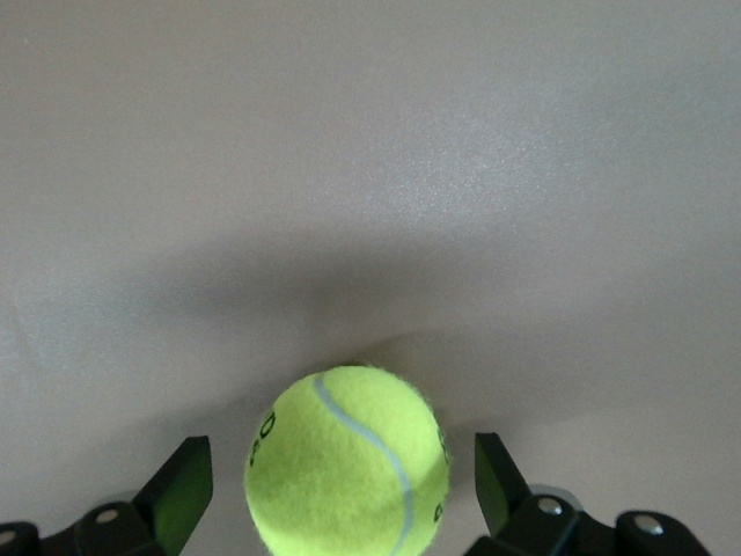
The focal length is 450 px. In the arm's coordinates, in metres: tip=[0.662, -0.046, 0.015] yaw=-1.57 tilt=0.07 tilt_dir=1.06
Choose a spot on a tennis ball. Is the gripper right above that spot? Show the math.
Tennis ball: at (345, 468)
Where the gripper would land: (343, 442)
Offset right in the image ≈ 0.005 m
Offset up in the image ≈ 0.009 m (measured parallel to the ground, though from here the point appears below the landing spot)
Image right, in the arm's axes = (cos(yaw), sin(yaw)) = (cos(-1.57), sin(-1.57)) = (0.001, -1.000)
Image up, in the arm's axes = (-sin(yaw), cos(yaw)) = (1.000, 0.001)
Move = offset right * image right + offset up * image up = 0.005 * (0.001, -1.000) + 0.009 * (1.000, 0.001) = (0.009, -0.005) m
Target = tip + move = (0.662, -0.046) + (0.009, -0.005) = (0.671, -0.051) m
Length of the move = sqrt(0.009^2 + (-0.005)^2) = 0.010 m
Lined up (within 0.02 m)? 0.010 < 0.02, so yes
